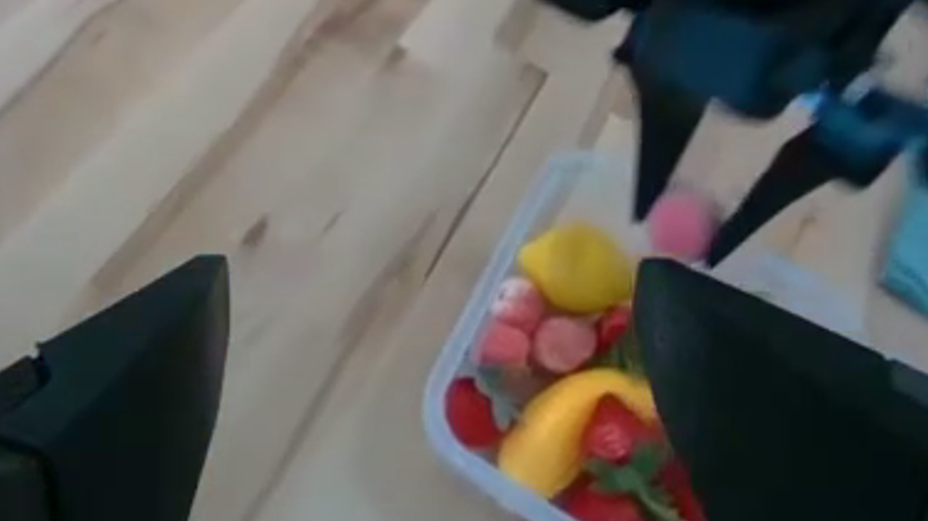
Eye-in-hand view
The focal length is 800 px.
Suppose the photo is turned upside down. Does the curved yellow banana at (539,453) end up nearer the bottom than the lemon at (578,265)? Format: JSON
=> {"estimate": "no"}
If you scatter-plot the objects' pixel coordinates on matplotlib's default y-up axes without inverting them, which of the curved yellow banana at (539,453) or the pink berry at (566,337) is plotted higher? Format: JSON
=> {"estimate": "the curved yellow banana"}
